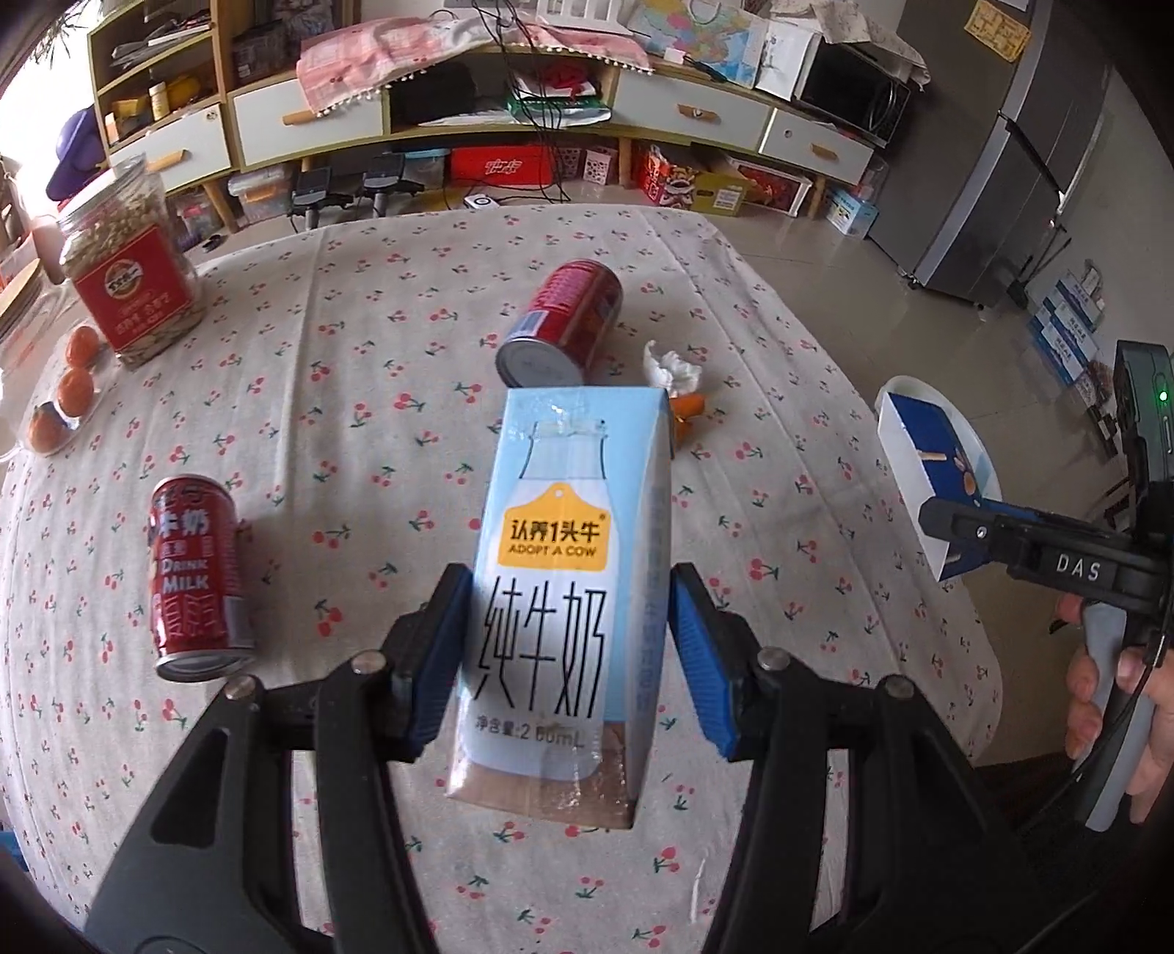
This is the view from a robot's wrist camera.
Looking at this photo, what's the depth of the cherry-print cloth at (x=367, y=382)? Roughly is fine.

25 centimetres

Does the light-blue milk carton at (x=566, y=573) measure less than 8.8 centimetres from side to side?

yes

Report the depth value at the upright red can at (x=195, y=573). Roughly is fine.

13 centimetres

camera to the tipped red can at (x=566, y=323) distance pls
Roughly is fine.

23 centimetres

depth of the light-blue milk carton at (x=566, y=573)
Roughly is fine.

10 centimetres

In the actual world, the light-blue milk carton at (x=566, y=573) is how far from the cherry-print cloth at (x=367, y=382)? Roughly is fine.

20 centimetres

